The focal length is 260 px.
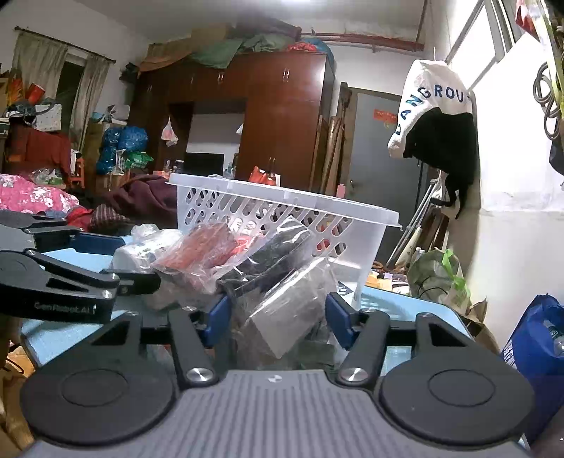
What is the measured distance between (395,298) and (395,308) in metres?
0.04

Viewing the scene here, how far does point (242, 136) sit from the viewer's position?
2.58 meters

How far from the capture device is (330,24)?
2465 mm

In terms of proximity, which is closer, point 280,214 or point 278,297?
point 278,297

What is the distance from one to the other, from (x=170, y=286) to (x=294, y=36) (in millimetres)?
3288

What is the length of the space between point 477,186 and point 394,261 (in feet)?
2.94

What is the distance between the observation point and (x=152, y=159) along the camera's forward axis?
115.84 inches

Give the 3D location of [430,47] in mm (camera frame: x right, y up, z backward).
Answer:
(1564, 1947, -1853)

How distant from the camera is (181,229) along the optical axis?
0.32 metres

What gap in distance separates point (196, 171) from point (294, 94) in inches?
59.70

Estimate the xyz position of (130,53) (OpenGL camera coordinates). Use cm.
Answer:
(-236.5, 291.6, -292.6)

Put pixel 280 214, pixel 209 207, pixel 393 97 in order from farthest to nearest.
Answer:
pixel 393 97 → pixel 209 207 → pixel 280 214

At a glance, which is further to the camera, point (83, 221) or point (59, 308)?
point (83, 221)

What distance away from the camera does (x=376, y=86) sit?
255.3 centimetres

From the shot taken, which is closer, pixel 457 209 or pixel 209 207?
pixel 209 207

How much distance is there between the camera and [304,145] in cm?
239.8

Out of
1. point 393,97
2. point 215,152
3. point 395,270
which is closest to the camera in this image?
point 395,270

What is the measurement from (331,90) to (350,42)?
30.97 inches

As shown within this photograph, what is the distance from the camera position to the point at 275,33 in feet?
7.80

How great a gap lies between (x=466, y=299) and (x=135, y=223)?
1317 millimetres

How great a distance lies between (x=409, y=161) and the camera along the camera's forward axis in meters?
2.41

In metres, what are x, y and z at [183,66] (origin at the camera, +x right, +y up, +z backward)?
(-1.219, 2.167, -2.702)

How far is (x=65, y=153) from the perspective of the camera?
230.6cm
